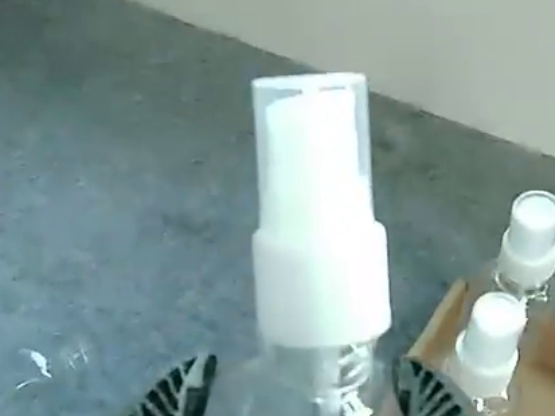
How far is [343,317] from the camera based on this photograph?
0.092m

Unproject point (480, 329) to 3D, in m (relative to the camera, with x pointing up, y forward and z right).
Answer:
(-0.039, 0.190, 0.065)

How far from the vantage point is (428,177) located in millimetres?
434

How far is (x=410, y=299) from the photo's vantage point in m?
0.361

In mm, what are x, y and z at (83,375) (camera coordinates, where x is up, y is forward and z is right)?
(-93, 340, -107)

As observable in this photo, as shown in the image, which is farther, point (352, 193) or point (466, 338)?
point (466, 338)

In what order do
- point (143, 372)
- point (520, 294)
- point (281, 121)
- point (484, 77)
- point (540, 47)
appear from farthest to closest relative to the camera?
1. point (484, 77)
2. point (540, 47)
3. point (143, 372)
4. point (520, 294)
5. point (281, 121)

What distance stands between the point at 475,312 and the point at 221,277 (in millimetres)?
215

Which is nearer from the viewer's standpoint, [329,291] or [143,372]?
[329,291]

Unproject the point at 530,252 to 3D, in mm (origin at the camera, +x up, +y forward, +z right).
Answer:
(-17, 222, 95)

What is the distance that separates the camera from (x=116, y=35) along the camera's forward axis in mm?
587

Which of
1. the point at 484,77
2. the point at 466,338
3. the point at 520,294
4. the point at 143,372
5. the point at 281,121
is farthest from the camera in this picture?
the point at 484,77

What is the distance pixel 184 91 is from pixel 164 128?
0.048m

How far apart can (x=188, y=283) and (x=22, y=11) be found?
393 mm

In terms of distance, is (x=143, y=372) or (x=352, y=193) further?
(x=143, y=372)

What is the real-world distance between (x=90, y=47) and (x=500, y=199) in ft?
1.267

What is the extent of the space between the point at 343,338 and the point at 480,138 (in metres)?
0.402

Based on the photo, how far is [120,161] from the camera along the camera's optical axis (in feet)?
1.523

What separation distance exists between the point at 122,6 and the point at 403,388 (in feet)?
1.948

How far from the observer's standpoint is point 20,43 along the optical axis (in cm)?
58.5

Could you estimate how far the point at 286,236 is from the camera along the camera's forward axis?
0.091m

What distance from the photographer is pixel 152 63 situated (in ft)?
1.814

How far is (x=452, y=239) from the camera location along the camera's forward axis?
1.288 feet
